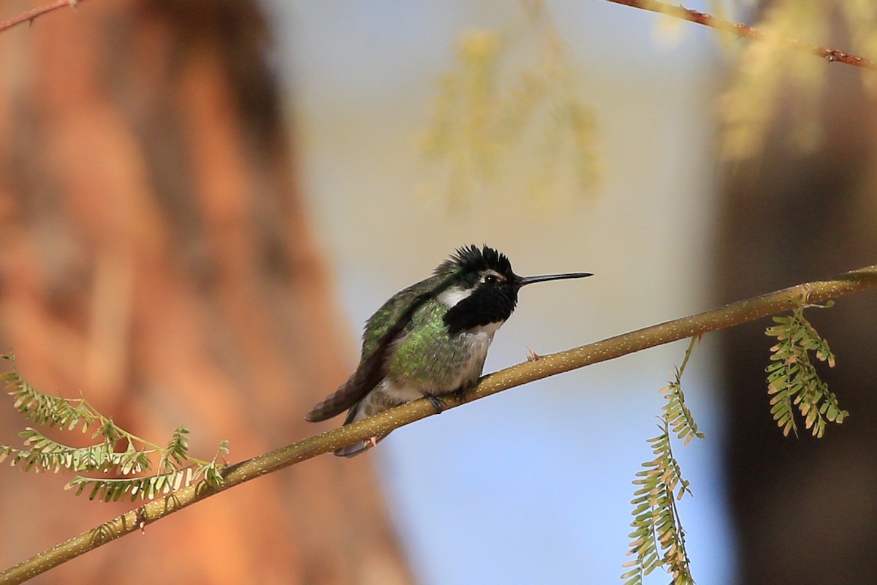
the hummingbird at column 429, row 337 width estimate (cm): 2.7
